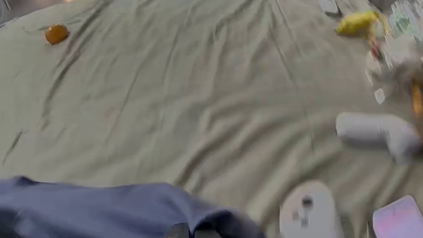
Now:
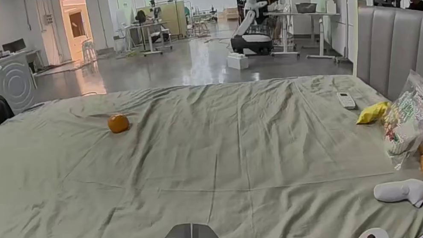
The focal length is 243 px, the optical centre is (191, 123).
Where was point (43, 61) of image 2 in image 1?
out of view
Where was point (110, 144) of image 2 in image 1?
[42, 58]
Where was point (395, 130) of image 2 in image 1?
[382, 47]
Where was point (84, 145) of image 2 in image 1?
[21, 62]
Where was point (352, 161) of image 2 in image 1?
[317, 78]
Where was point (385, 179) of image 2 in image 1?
[357, 109]
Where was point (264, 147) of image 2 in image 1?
[203, 52]
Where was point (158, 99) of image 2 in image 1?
[107, 3]
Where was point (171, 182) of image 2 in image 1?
[83, 96]
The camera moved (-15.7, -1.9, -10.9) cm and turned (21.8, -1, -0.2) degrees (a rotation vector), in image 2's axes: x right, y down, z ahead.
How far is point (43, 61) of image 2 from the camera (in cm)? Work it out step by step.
Match in image 1: out of view, so can't triangulate
Depth ≈ 657.1 cm
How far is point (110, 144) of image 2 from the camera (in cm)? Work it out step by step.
Match in image 1: (42, 58)
Lens distortion: too large to triangulate
Depth ≈ 74.5 cm
